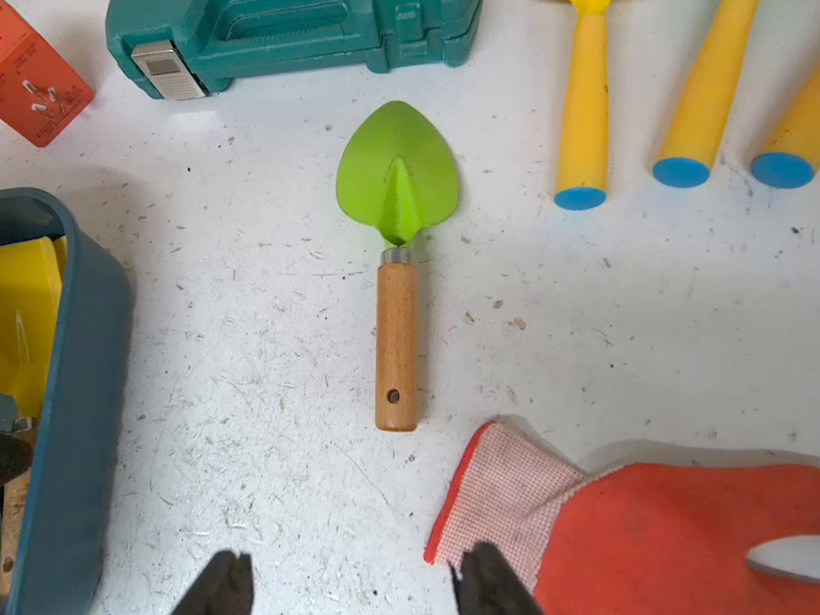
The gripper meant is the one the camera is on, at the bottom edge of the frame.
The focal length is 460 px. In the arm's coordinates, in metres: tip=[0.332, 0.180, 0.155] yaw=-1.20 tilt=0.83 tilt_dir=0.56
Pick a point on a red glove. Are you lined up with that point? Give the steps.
Red glove: pixel (708, 590)
Going straight down, the gripper lands at: (404, 530)
Offset right in the image ≈ 0.121 m
Offset up in the image ≈ -0.018 m
Image right, in the arm's axes = (cos(yaw), sin(yaw)) = (cos(-1.20), sin(-1.20)) = (0.362, -0.932)
Image up, in the arm's axes = (-sin(yaw), cos(yaw)) = (0.932, 0.362)
Move = offset right * image right + offset up * image up = 0.121 * (0.362, -0.932) + (-0.018) * (0.932, 0.362) = (0.027, -0.119) m
Goal = tip + move = (0.332, 0.180) + (0.027, -0.119) = (0.359, 0.061) m
Length of the move = sqrt(0.027^2 + (-0.119)^2) = 0.122 m
Lined up (within 0.02 m)? 0.122 >= 0.02, so no
